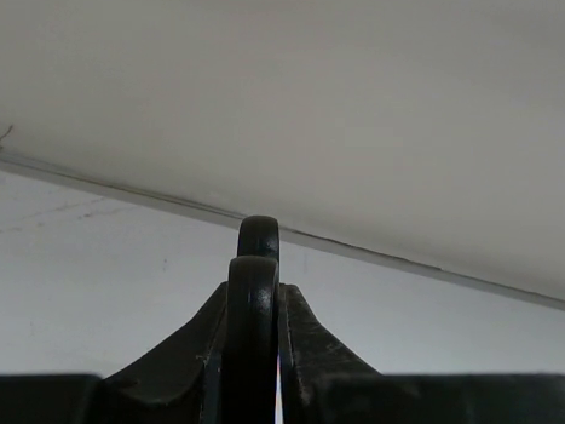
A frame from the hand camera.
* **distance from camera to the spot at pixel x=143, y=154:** 50.8 cm
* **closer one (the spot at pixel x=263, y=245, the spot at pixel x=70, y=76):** the spot at pixel x=263, y=245
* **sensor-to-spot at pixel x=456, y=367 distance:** 47.3 cm
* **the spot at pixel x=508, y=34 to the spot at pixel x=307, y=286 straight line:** 28.8 cm
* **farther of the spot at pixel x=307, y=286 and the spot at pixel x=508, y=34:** the spot at pixel x=307, y=286
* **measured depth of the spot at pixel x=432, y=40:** 38.0 cm
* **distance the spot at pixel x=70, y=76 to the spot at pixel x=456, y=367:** 47.4 cm
